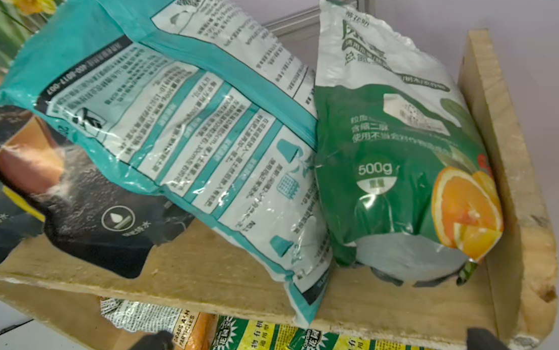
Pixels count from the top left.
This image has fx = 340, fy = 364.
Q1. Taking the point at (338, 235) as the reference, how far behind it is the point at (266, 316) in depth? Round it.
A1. about 5 cm

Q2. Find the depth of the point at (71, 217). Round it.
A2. about 19 cm

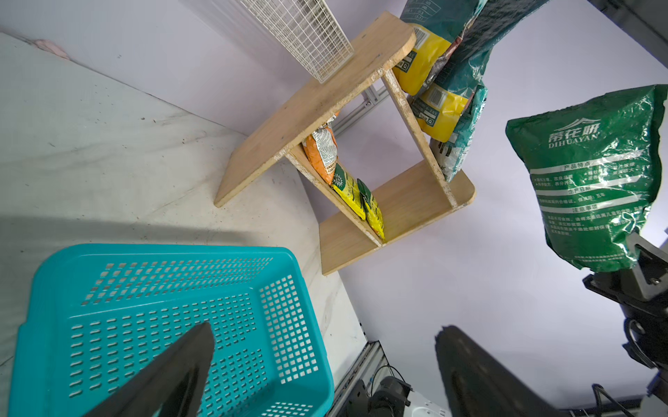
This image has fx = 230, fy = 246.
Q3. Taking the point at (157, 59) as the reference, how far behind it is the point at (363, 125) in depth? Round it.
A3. about 45 cm

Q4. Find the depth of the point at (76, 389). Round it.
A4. about 25 cm

